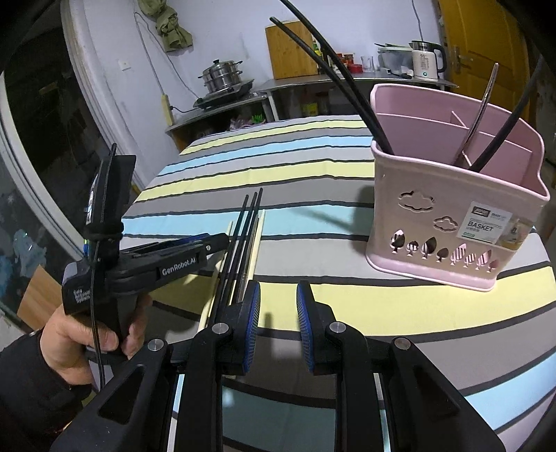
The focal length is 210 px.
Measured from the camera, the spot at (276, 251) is 22.1 centimeters away.
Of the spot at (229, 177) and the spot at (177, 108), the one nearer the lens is the spot at (229, 177).
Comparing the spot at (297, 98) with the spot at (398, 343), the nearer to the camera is the spot at (398, 343).
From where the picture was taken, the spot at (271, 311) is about 17.7 centimeters away.
